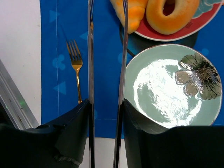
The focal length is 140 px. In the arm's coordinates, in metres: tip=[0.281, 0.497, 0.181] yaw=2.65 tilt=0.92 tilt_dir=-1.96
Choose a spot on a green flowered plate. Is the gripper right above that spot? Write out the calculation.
Green flowered plate: pixel (168, 87)
Spot straight below the gripper: (118, 95)
Error right in the image ≈ 0.104 m
Error up in the image ≈ 0.018 m
Image right, in the arm's axes = (cos(yaw), sin(yaw)) = (cos(2.65), sin(2.65)) = (-0.882, 0.472)
Image up, in the arm's axes = (-sin(yaw), cos(yaw)) = (-0.472, -0.882)
Move = error right · image right + error up · image up = 0.104 · (-0.882, 0.472) + 0.018 · (-0.472, -0.882) = (-0.100, 0.033) m
Goal = tip + move = (0.281, 0.497) + (-0.100, 0.033) = (0.181, 0.530) m
Length of the move = √((-0.100)² + 0.033²) = 0.105 m
Lined up (within 0.02 m)? 0.105 ≥ 0.02, so no
